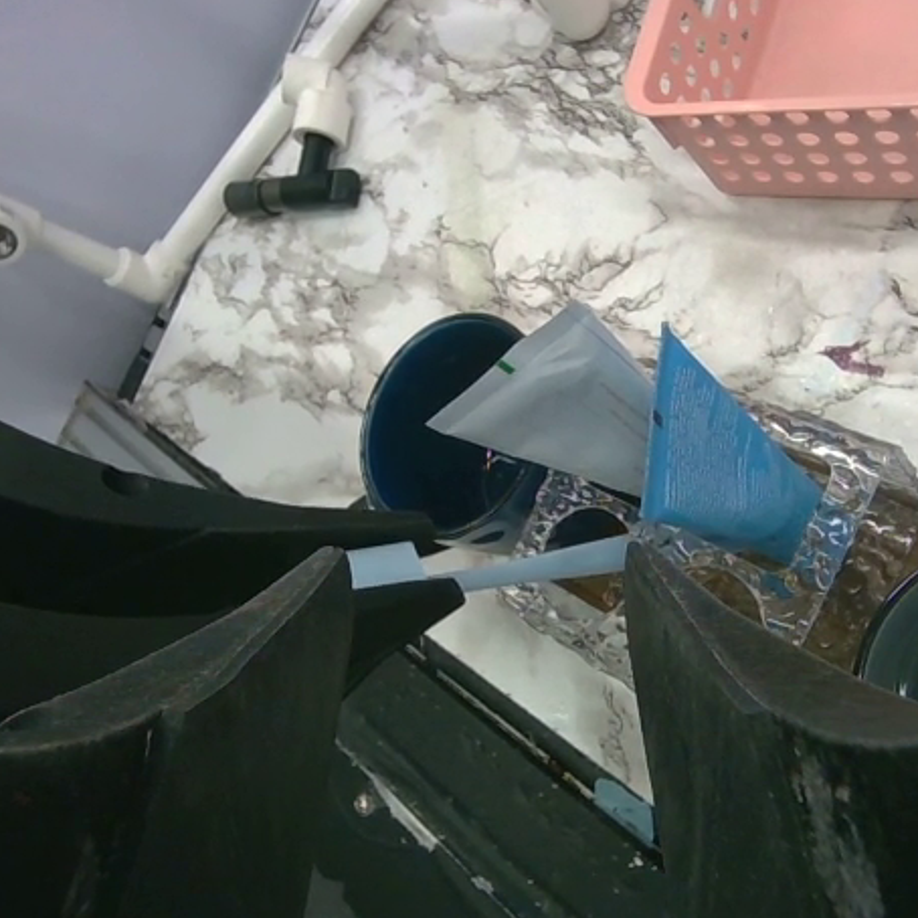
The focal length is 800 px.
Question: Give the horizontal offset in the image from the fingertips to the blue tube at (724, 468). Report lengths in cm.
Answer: 5.7 centimetres right

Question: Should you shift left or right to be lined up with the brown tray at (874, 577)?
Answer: right

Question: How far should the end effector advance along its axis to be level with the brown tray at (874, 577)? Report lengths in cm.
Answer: roughly 5.1 centimetres

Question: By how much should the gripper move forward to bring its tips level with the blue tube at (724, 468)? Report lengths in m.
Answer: roughly 0.043 metres

